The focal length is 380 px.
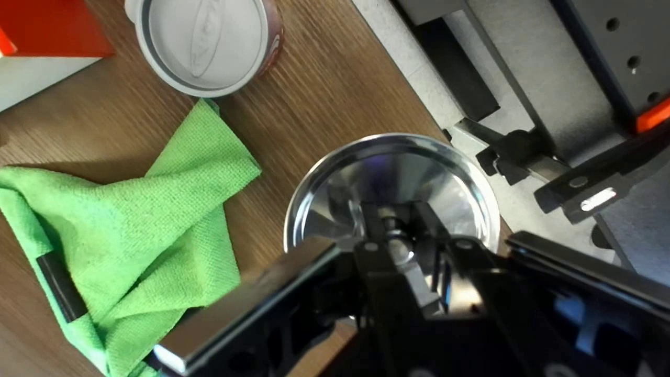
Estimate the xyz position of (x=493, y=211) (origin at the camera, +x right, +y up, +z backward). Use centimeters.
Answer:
(7.1, -1.0, -17.3)

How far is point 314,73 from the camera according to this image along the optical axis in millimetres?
251

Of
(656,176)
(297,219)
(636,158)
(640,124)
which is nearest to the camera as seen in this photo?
(297,219)

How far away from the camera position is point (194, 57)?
0.200 meters

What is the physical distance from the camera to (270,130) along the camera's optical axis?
264 mm

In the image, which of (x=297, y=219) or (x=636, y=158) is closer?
(x=297, y=219)

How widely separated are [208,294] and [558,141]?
0.262 meters

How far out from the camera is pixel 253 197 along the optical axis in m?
0.282

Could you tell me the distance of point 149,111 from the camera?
0.264m

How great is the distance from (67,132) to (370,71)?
217mm

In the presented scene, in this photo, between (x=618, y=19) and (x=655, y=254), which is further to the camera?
(x=655, y=254)

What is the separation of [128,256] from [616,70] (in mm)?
322

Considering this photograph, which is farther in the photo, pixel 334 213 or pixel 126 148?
pixel 126 148

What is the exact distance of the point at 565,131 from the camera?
0.252 meters

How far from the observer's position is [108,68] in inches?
10.09

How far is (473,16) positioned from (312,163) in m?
0.139

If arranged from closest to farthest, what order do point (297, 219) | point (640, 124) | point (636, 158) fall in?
point (297, 219)
point (636, 158)
point (640, 124)

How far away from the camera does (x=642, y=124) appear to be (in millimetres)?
232

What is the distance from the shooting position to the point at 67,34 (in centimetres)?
21.6

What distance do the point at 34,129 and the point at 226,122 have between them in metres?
0.139

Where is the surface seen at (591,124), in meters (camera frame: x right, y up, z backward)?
(0.166, 0.042, -0.249)

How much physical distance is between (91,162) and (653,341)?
319 mm

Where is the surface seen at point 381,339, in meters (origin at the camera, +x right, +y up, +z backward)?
(0.010, -0.033, -0.085)
